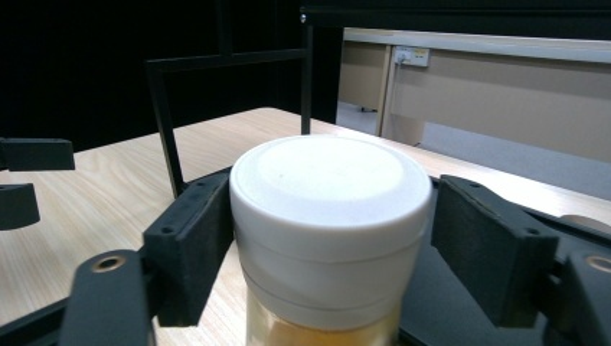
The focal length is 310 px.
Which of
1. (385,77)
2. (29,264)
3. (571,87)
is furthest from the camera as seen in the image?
(385,77)

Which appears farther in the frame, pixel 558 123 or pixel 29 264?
pixel 558 123

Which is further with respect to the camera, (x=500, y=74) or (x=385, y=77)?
(x=385, y=77)

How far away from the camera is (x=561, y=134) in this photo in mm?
1110

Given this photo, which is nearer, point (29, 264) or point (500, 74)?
point (29, 264)

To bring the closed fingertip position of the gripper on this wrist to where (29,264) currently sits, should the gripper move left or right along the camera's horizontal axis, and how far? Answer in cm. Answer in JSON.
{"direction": "left", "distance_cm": 22.9}

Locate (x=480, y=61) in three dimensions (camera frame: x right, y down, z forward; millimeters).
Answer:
(679, -433, 1207)

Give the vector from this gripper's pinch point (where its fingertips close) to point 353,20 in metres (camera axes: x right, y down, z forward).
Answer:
(0.033, -0.139, 0.159)

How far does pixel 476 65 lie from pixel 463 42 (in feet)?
0.340

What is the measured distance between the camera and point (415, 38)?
135.3 cm

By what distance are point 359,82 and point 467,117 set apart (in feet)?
1.929

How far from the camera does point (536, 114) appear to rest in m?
1.141

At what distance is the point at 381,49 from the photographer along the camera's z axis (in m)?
1.514

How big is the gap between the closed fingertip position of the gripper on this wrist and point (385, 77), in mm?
1537

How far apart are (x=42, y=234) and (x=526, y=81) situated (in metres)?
1.390

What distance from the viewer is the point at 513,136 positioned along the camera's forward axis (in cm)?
121.9

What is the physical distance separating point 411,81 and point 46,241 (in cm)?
145.6

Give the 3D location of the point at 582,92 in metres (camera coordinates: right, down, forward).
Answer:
(0.918, -0.265, 1.031)

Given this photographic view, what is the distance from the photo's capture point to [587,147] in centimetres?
107.6

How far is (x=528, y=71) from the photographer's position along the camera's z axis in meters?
1.110

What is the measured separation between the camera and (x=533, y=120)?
115.4cm

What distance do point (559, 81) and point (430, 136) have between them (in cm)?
71.0

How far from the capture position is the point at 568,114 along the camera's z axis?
1.077m

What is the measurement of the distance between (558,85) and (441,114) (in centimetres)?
42.1

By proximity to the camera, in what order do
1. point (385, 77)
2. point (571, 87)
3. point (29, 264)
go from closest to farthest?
point (29, 264)
point (571, 87)
point (385, 77)

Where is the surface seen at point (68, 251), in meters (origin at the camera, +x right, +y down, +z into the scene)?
(-0.200, 0.066, 0.262)
